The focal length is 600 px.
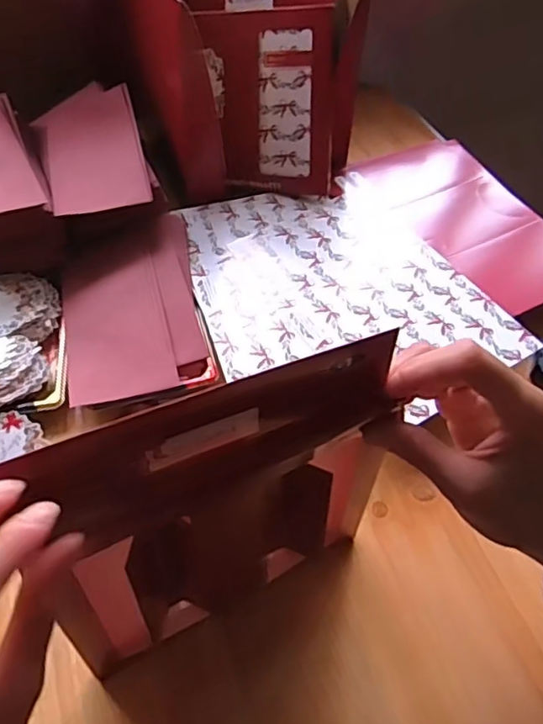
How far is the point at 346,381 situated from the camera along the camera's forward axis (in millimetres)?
289

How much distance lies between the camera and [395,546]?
0.462 metres

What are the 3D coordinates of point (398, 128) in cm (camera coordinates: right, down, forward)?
(17.2, -32.1, 79.0)

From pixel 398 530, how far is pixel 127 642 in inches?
8.54

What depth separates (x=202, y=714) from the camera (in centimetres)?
39.6

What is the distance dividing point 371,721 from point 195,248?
0.415m

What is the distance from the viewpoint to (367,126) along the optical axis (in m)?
0.779

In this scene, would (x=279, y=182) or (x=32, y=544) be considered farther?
(x=279, y=182)

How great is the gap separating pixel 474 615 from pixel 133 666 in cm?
23.2

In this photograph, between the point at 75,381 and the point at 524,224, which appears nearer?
the point at 75,381

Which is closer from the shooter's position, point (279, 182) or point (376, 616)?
point (376, 616)

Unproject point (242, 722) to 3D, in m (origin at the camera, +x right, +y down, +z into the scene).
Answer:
(-0.019, 0.218, 0.395)

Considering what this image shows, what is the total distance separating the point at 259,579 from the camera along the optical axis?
0.401m

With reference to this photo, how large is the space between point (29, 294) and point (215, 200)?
225 millimetres

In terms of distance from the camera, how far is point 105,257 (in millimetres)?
580

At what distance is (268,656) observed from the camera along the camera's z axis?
41.5 cm

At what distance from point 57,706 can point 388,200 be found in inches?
21.08

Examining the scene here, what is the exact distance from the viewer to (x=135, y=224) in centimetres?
58.2

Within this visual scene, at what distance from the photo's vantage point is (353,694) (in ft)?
1.322

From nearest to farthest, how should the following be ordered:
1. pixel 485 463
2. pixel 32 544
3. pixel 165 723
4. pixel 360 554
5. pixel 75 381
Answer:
pixel 32 544 → pixel 485 463 → pixel 165 723 → pixel 360 554 → pixel 75 381

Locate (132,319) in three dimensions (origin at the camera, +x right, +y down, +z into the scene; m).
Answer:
(-0.130, -0.042, 0.550)

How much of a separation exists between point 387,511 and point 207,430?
0.795 ft

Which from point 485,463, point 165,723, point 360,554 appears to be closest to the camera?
point 485,463
